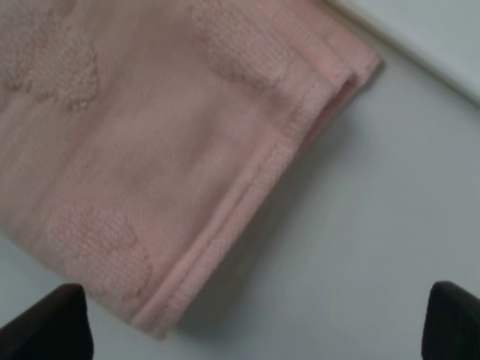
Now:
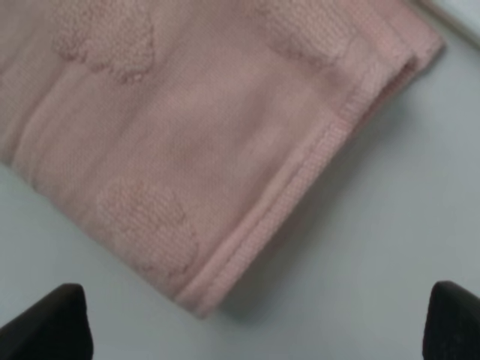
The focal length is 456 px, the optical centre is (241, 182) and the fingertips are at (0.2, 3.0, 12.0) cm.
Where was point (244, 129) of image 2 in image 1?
[193, 151]
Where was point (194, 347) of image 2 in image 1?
out of view
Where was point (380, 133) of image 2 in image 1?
[328, 149]
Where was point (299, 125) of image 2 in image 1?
[247, 145]
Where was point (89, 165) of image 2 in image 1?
[38, 193]
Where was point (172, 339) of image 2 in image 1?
out of view
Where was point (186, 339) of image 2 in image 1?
out of view
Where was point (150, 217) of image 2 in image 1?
[101, 242]
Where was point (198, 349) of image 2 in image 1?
out of view
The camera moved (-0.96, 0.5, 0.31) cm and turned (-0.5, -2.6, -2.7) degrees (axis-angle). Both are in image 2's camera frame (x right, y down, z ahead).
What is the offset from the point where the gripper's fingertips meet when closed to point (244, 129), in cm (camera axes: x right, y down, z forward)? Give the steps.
In image 1: (193, 151)
Lens distortion: small
Corrected for the turn = (193, 151) rotated by (0.5, 2.6, 2.7) degrees = (215, 145)
Shift in x = 215 - 244 = -29 px
Pixels from centre = 215 - 241 = -26 px
Depth = (focal length × move right - pixels from centre × move ahead) / shift = (456 × (-0.96) - (-26) × 0.31) / (-29) = (-437.76 - (-8.06)) / (-29) = -429.7 / (-29) = 14.8 cm
Right of the camera = (x - centre x) × depth / focal length = (244 - 241) × 14.8 / 456 = 0.1 cm
Down from the camera = (y - centre y) × depth / focal length = (129 - 182) × 14.8 / 456 = -1.7 cm
From the fingertips = (right, down, depth) - fingertips = (0.1, -1.7, 14.8) - (0.2, 3.0, 12.0) = (-0.1, -4.7, 2.8) cm
If I closed now, would that point be between the fingertips? no
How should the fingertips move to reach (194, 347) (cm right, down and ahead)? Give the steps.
In image 1: out of view, so can't triangulate
Depth by eye ≈ 17.5 cm
Right of the camera = (x - centre x) × depth / focal length = (194 - 241) × 17.5 / 456 = -1.8 cm
Down from the camera = (y - centre y) × depth / focal length = (347 - 182) × 17.5 / 456 = 6.3 cm
From the fingertips = (right, down, depth) - fingertips = (-1.8, 6.3, 17.5) - (0.2, 3.0, 12.0) = (-2.0, 3.3, 5.5) cm
If I closed now, would that point be between the fingertips? no
